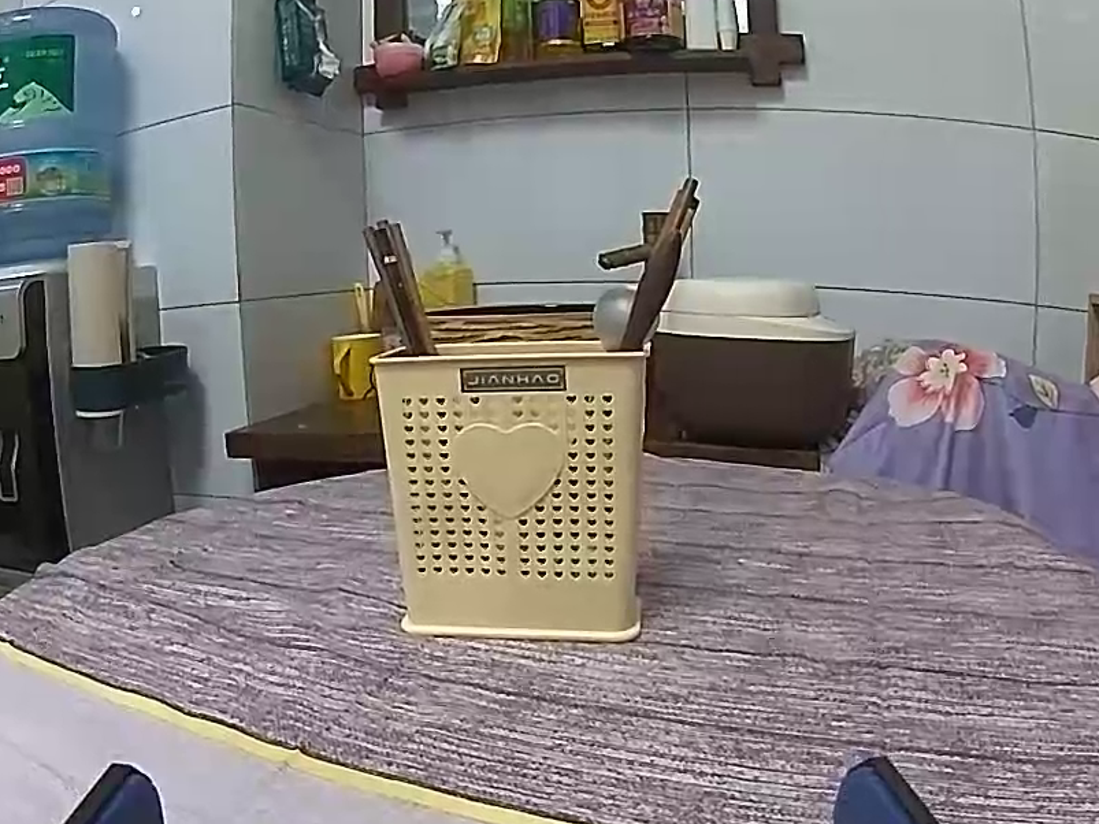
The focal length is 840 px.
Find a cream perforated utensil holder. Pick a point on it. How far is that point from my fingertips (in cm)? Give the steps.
Where the fingertips would meet: at (505, 760), depth ~ 12.9 cm
Cream perforated utensil holder: at (513, 445), depth ~ 42.6 cm
Ahead = object depth - fingertip depth = 42.6 - 12.9 = 29.7 cm
Right of the fingertips ~ 0.7 cm
Down from the fingertips ~ -7.9 cm
Straight-line distance = sqrt(ahead**2 + right**2 + down**2) = sqrt(29.7**2 + 0.7**2 + (-7.9)**2) = 30.7 cm
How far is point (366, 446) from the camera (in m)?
1.087
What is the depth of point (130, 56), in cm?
109.9
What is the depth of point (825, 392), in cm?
88.9
